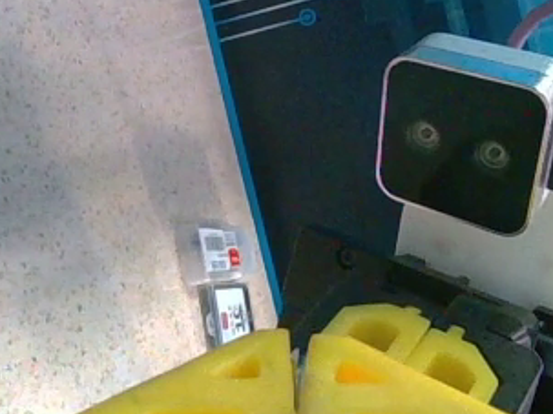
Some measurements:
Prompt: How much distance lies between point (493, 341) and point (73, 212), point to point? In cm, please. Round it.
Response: Straight line: 26 centimeters.

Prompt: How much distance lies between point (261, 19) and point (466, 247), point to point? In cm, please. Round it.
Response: Straight line: 57 centimeters.

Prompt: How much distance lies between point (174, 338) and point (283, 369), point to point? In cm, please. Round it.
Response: Straight line: 39 centimeters.

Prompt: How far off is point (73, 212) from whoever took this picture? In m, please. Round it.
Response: Looks like 0.37 meters.

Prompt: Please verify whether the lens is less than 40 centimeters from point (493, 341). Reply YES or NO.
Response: YES

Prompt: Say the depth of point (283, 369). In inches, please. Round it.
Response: The depth is 3 inches.

